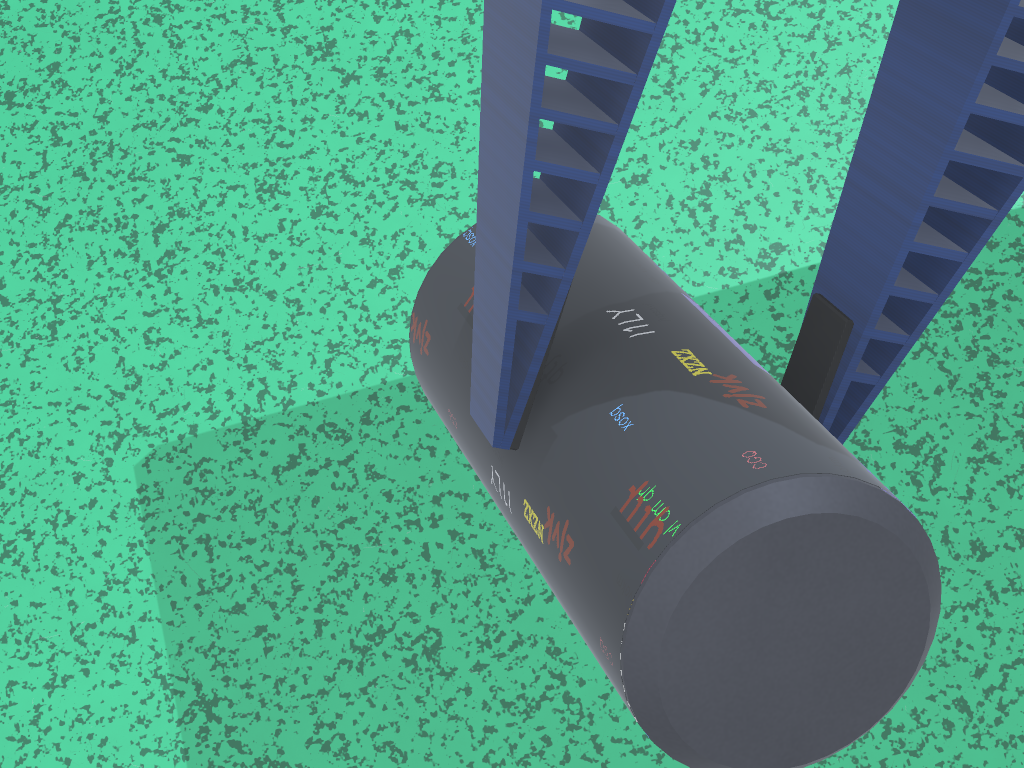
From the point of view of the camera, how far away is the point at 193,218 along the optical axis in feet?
5.39

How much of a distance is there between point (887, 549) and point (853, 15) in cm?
140.4

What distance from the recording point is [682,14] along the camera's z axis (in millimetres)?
1677

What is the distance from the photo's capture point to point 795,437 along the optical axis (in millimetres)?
317

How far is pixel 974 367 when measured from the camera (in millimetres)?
1506

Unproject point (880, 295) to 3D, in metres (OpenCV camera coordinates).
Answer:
(0.064, -0.015, 0.357)

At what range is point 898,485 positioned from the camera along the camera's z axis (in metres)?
1.47

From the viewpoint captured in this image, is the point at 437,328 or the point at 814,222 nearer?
the point at 437,328

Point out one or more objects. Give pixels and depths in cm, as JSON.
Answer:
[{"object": "can", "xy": [693, 518], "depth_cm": 30.2}]

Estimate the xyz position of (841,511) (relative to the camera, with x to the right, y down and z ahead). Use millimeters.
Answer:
(49, 19, 303)

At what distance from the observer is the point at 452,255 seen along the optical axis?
406 millimetres

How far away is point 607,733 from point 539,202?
1.11 m

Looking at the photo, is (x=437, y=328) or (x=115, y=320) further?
(x=115, y=320)

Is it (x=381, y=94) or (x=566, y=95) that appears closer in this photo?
(x=566, y=95)

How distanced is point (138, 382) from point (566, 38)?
1281 mm

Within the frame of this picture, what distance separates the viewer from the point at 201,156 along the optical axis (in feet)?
5.47

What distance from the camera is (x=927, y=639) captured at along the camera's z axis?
31.9 cm

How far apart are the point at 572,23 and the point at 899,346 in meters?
1.35
